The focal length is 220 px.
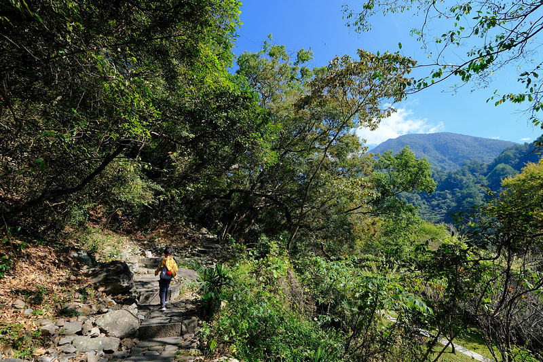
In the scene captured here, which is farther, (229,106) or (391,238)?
(391,238)

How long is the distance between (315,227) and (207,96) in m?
10.7

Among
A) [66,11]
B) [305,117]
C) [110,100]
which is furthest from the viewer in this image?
[305,117]

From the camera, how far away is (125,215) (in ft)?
39.6

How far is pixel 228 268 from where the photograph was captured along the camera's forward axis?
18.0 ft

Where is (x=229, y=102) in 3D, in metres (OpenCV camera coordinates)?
(-1.22, -2.30, 6.55)

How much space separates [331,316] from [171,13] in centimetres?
857

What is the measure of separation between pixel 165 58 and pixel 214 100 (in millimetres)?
1542

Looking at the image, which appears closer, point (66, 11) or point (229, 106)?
point (66, 11)

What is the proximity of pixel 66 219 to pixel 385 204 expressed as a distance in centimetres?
1745

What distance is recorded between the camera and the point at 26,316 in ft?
12.2

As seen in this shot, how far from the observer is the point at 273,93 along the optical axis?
13.3 m

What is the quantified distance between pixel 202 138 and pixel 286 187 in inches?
314

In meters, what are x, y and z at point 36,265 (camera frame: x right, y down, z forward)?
(-5.34, 1.91, 5.09)

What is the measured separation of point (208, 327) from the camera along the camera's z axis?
3846mm

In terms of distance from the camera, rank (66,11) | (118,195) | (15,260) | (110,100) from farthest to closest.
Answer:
1. (118,195)
2. (15,260)
3. (110,100)
4. (66,11)

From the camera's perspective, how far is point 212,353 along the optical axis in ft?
11.3

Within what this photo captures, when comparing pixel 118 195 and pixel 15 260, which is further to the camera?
pixel 118 195

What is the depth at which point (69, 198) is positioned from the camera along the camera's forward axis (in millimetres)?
6508

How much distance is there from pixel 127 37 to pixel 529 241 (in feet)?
24.2

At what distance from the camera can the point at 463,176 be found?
7619 cm

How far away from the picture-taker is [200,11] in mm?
4895

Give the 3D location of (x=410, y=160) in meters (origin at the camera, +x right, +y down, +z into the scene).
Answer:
(11.14, -1.63, 17.91)
